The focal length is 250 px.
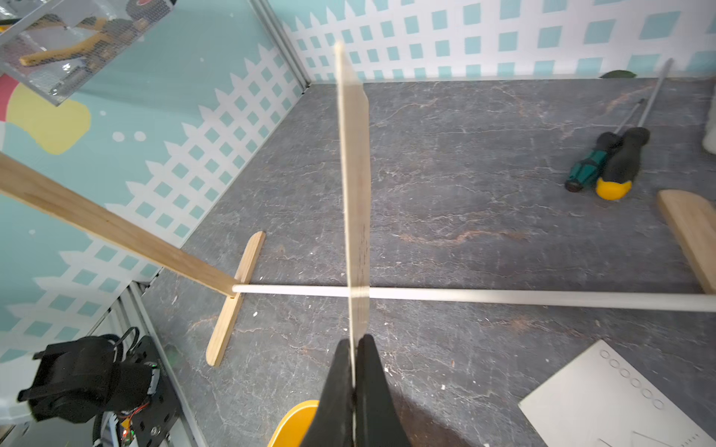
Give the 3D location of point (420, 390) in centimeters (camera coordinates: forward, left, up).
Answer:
(27.5, -7.5, -17.8)

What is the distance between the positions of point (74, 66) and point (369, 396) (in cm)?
60.5

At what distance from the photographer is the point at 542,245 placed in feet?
0.980

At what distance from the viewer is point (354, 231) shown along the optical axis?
7.9 centimetres

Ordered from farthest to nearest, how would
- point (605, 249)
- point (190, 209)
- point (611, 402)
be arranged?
point (190, 209), point (605, 249), point (611, 402)

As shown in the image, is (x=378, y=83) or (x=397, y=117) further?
(x=378, y=83)

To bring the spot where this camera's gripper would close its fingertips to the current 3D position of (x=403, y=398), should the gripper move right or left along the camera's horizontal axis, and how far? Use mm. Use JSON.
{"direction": "right", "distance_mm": 56}

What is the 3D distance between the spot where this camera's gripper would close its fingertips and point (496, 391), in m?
0.238

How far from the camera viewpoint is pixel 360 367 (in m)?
0.079

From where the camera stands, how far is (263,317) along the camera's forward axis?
41.1cm

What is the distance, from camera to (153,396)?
0.410 meters

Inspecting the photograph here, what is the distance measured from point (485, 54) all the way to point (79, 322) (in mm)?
1047

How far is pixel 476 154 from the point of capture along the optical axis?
0.403m

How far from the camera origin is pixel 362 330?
0.092 meters

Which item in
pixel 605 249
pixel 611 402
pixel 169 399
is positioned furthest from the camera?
pixel 169 399

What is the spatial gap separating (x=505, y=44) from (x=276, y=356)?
632 mm

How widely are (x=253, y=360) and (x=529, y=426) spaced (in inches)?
13.61

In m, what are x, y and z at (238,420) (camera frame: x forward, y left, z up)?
(0.341, 0.154, -0.260)

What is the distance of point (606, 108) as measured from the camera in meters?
0.351

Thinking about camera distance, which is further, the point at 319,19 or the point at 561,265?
the point at 319,19

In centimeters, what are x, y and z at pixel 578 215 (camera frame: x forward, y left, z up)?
(29.8, -27.1, 0.1)

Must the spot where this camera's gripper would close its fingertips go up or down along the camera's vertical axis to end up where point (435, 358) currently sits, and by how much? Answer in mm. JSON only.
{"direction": "down", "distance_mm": 99}

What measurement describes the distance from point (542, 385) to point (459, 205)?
214mm

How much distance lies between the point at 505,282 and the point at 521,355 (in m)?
0.072

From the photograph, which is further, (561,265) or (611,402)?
(561,265)

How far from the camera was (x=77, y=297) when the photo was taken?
56.9cm

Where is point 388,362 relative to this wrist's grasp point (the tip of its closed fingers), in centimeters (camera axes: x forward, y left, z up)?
(20.7, -4.3, -11.4)
